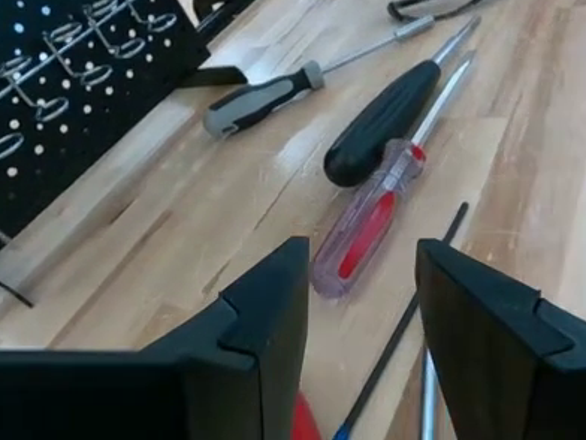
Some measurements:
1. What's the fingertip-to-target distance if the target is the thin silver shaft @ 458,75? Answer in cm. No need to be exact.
approx. 26 cm
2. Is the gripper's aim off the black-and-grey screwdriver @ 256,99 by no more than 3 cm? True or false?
false
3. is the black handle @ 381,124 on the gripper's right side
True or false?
true
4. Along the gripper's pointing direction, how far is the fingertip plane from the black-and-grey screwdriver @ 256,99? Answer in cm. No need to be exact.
approx. 29 cm
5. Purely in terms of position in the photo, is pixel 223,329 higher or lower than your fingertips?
lower
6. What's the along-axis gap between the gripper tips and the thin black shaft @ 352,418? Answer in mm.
approx. 47 mm
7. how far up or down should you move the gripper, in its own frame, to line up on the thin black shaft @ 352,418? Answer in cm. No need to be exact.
10 cm down
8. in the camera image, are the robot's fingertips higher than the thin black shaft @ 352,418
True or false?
true
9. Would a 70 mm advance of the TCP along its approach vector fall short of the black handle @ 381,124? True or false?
true
